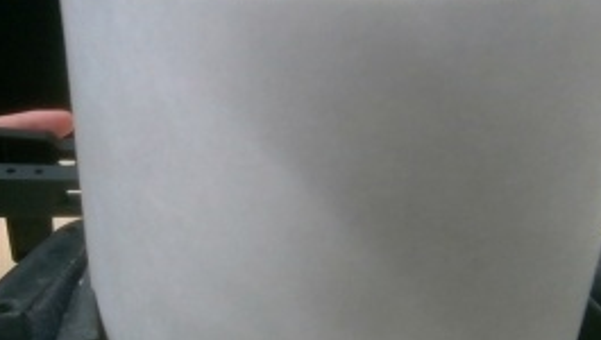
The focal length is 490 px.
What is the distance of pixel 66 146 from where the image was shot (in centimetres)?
19.9

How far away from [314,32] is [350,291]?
0.025m

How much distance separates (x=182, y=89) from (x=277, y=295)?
0.074 ft

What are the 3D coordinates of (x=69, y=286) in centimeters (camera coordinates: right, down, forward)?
(-3.5, 1.7, 7.1)

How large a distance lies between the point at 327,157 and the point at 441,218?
1.2 centimetres

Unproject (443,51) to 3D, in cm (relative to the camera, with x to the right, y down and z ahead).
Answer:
(1.2, -1.0, 4.2)

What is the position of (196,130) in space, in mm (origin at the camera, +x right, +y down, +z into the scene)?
(-10, -4, 46)

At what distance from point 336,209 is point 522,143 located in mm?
18

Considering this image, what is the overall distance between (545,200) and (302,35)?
0.029 m

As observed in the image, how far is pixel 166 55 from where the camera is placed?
4.5 cm

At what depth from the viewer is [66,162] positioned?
0.199 meters

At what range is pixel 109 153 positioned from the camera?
53mm

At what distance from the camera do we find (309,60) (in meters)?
0.042

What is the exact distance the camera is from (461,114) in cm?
4.4

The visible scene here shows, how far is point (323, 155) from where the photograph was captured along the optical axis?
4.4 cm

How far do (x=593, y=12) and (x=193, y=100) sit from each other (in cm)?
3.6

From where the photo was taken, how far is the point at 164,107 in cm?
4.7

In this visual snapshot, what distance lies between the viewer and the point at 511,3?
41mm
